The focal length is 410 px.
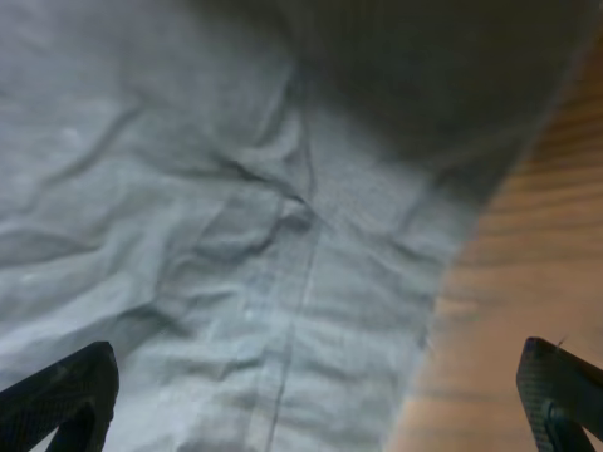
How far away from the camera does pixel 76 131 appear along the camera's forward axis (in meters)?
0.14

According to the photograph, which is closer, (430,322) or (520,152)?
(520,152)

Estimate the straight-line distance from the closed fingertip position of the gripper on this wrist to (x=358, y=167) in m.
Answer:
0.07

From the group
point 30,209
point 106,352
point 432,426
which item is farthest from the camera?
point 432,426

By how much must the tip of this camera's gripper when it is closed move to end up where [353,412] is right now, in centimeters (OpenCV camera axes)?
(2.0, 4.8, 8.5)

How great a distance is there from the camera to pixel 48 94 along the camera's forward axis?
13.4 cm

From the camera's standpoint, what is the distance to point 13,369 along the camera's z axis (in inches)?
7.66

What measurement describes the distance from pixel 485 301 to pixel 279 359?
0.09m

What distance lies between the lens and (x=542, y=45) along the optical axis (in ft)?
0.36

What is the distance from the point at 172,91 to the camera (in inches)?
5.05

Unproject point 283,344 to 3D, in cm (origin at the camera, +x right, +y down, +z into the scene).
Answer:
(-0.7, 4.9, 16.8)

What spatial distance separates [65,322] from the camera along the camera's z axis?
0.18 metres

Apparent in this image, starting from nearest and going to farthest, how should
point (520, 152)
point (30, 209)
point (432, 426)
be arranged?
point (520, 152) → point (30, 209) → point (432, 426)

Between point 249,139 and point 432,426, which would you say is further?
point 432,426

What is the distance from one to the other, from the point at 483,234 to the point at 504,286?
2.4 centimetres

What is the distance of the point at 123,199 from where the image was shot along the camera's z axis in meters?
0.15

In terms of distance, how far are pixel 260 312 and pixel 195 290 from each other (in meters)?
0.03

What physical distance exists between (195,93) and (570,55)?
0.359ft

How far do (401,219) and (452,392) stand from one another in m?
0.08

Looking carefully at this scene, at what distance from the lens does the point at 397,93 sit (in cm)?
12.0

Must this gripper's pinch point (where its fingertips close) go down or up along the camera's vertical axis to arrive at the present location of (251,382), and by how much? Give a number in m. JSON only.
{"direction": "down", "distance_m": 0.034}

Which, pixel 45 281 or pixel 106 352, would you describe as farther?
pixel 45 281

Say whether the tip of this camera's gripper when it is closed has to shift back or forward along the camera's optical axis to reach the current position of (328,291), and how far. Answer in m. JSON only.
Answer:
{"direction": "forward", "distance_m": 0.059}

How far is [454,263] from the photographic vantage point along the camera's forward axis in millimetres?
142

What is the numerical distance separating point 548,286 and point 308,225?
0.09 meters

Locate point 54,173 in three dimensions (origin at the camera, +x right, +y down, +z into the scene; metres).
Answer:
(-0.087, -0.019, 0.146)

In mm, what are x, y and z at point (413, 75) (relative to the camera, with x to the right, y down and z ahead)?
(33, -44, 117)
